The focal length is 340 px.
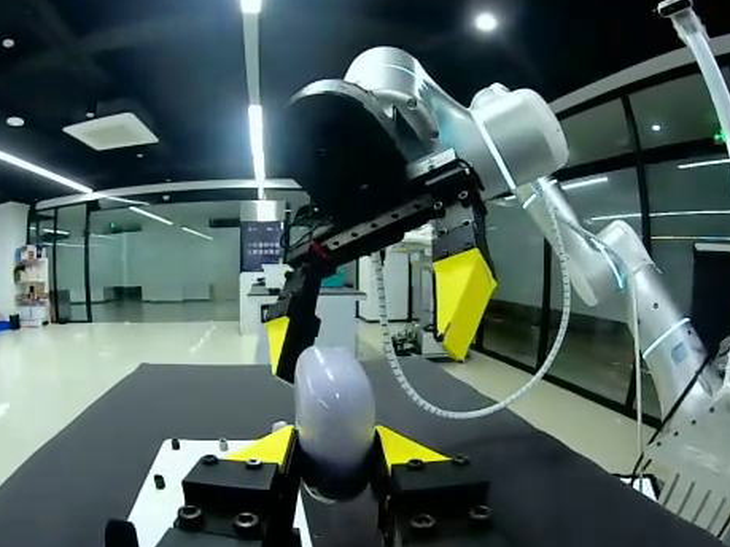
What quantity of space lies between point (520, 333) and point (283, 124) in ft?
10.100

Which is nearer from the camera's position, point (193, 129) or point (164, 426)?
point (164, 426)

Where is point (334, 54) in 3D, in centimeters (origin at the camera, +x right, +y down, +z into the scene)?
(-22.2, -186.7, 240.1)

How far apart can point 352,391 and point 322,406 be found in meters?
0.011

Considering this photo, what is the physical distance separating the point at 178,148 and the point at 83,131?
1468 mm

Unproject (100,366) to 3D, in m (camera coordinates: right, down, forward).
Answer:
(-2.394, 0.791, 2.260)

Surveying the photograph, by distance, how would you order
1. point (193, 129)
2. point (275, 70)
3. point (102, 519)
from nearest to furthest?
point (102, 519), point (275, 70), point (193, 129)

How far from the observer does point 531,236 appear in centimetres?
273.7

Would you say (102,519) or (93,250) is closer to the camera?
(102,519)

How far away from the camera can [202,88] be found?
8.639 feet

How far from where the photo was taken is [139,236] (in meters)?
4.561

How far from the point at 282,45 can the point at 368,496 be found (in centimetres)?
293.1

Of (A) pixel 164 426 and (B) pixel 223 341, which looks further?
(B) pixel 223 341

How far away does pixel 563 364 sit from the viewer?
2.250m

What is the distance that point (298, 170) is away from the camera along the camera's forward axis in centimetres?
19.2

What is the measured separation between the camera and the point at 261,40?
6.928 ft

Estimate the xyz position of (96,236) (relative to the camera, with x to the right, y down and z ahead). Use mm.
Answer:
(-4585, -775, 4388)

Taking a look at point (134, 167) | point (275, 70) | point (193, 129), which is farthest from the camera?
point (134, 167)

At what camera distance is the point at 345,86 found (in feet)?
0.559

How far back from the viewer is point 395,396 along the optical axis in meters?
0.537

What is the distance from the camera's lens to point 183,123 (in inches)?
125.68

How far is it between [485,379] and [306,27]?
3.076 m

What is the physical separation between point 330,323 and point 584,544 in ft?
7.826
